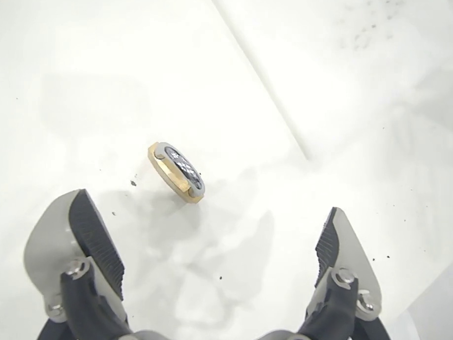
What's the minimum gripper opening that fits around the lock?
Something like 21 mm.
Distance of the lock from the lens?
The lock sits about 149 mm away.
Depth of the white table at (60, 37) from the viewer?
The depth is 154 mm.
How long would a straight line from the lock at (176, 174) to the white table be?
Somewhere around 126 mm.
